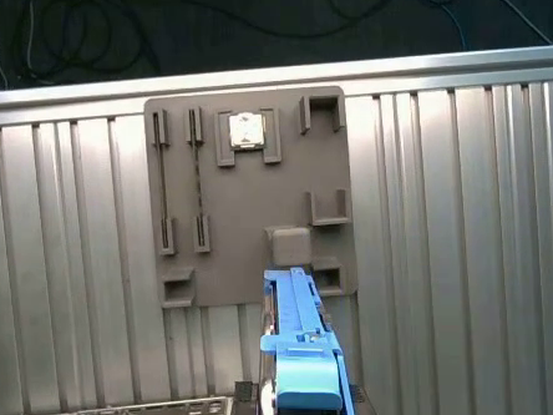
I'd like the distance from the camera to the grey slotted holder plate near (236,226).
About 0.509m.

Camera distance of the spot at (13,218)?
About 0.508m.

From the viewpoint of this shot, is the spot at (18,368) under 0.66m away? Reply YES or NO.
YES.

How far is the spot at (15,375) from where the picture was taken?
About 0.512m.

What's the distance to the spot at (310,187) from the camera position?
About 0.511m.

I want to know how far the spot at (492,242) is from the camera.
About 0.530m.

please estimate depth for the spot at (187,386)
About 0.520m.

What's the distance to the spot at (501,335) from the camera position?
About 0.533m.

